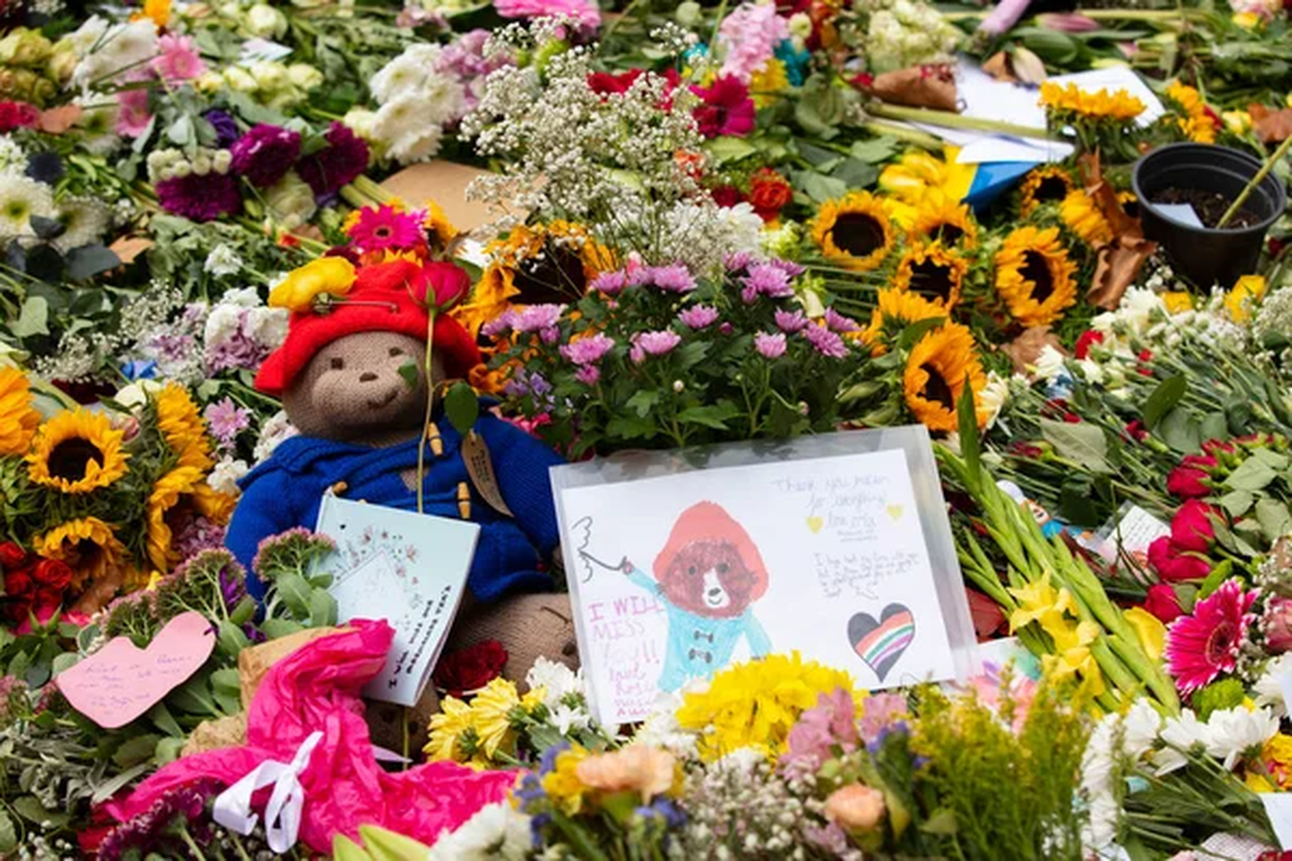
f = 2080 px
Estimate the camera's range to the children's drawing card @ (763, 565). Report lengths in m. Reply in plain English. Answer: The picture puts the children's drawing card @ (763, 565) at a depth of 1.53 m.
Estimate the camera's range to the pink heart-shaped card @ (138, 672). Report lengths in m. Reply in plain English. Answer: The picture puts the pink heart-shaped card @ (138, 672) at a depth of 1.45 m.
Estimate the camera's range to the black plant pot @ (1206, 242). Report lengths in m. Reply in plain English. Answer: The picture puts the black plant pot @ (1206, 242) at a depth of 2.00 m.
